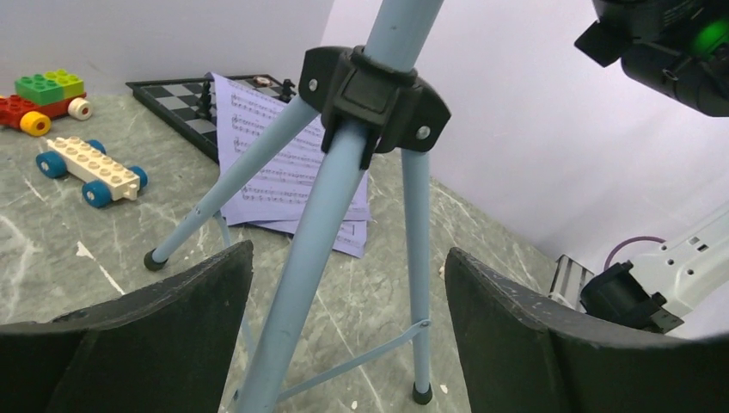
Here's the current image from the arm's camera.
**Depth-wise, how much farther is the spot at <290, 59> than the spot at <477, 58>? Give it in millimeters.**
approximately 146 mm

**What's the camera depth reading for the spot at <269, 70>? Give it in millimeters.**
approximately 814 mm

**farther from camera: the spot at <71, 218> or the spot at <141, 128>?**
the spot at <141, 128>

